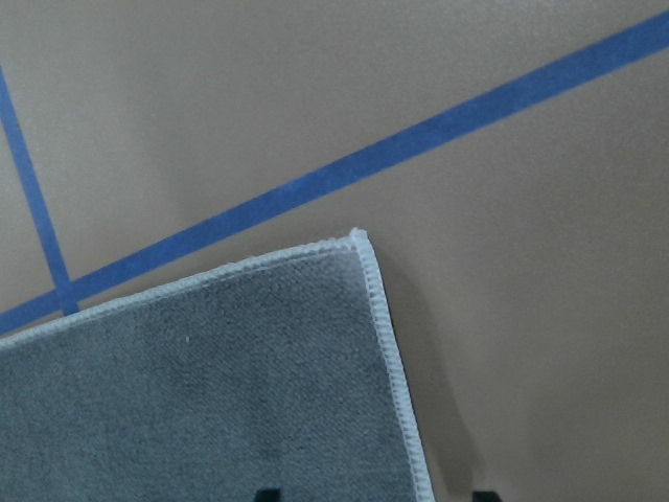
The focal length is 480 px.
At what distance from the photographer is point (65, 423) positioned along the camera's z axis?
0.22 meters

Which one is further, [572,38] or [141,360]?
[141,360]

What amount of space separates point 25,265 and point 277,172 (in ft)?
0.46

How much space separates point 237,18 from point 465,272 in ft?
0.42

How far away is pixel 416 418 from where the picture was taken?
0.17 meters

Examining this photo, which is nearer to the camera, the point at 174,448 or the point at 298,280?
the point at 298,280

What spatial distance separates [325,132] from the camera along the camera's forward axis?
0.18m

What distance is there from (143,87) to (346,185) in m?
0.10

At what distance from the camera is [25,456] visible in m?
0.23

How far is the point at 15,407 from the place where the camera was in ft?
0.77

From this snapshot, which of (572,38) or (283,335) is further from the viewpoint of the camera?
(283,335)

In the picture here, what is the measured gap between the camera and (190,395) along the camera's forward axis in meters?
0.20

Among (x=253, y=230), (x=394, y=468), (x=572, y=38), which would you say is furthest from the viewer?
(x=253, y=230)

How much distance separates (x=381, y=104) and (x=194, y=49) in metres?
0.08

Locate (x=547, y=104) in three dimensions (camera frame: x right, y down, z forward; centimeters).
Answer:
(6.6, -4.5, 15.1)

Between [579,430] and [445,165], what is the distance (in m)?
0.10

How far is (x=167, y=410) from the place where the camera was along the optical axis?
20.2 centimetres

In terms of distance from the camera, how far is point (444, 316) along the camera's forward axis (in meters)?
0.17

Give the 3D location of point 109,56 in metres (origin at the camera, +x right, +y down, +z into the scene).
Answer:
(-0.098, -0.083, 0.208)

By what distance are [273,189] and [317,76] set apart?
0.04 m

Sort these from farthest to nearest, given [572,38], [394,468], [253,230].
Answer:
[253,230]
[394,468]
[572,38]

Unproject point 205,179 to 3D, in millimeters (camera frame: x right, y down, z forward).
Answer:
(-52, -28, 195)

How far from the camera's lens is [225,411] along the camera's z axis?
193mm
